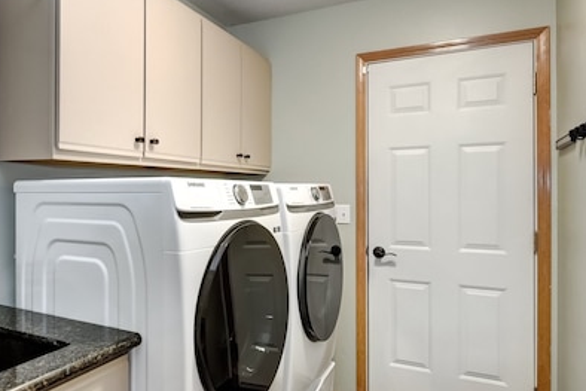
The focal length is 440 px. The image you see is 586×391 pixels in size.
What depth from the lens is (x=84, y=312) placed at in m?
1.32

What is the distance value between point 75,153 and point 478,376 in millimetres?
2345

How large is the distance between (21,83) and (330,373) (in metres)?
2.00

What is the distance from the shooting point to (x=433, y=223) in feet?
8.50

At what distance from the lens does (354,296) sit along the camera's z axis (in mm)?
2736

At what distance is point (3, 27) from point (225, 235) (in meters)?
1.11

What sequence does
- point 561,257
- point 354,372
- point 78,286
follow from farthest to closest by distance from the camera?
1. point 354,372
2. point 561,257
3. point 78,286

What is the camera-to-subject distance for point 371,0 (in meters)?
2.70

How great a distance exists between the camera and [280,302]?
5.51 ft

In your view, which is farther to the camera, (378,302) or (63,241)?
(378,302)

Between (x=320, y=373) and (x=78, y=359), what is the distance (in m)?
1.45

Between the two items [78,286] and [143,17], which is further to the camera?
[143,17]

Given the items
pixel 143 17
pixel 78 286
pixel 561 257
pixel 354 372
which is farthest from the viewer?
pixel 354 372

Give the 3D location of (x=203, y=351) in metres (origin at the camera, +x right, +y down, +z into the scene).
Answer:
(-0.26, 0.44, 1.21)

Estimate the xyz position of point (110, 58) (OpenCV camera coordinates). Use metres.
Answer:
(-0.68, -0.51, 1.54)

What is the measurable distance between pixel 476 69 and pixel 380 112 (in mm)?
543

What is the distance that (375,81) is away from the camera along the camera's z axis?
270 cm

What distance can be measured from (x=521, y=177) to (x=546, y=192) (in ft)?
0.43

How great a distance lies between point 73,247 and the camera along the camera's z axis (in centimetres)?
132

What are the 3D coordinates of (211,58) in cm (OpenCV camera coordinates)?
(-43, -72, 224)

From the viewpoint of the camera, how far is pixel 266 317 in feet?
5.15

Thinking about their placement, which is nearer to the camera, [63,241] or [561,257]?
[63,241]

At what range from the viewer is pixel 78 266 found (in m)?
1.32
